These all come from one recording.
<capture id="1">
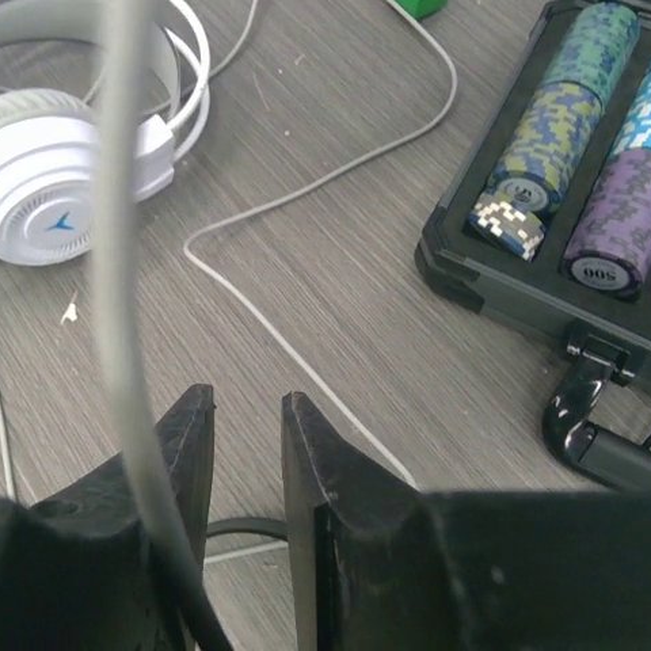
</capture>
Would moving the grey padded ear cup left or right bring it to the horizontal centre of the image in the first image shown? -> right
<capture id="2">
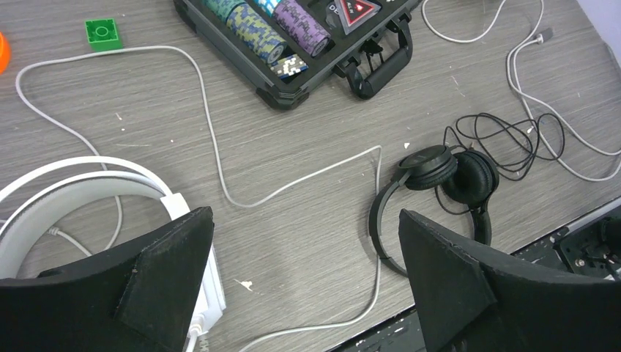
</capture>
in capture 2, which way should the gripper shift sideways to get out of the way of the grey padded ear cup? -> left
